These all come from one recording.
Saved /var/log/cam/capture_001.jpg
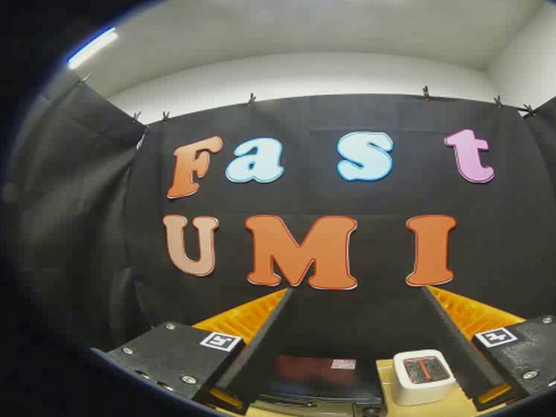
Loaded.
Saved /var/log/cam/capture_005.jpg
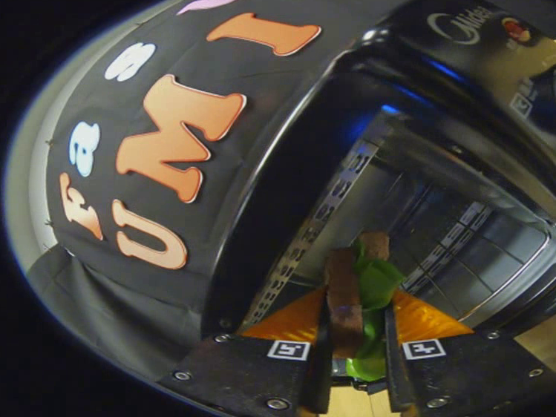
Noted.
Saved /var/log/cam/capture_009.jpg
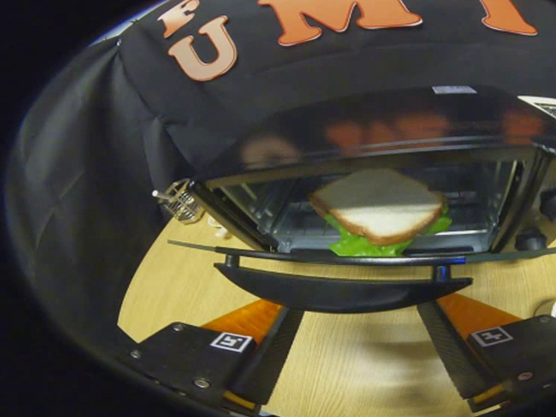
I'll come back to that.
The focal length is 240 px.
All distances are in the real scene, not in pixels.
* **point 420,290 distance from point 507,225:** 0.145 metres
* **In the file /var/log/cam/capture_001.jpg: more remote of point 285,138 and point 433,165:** point 285,138
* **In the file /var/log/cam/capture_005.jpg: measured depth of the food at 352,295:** 0.098 metres
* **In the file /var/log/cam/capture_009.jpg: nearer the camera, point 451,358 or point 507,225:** point 451,358
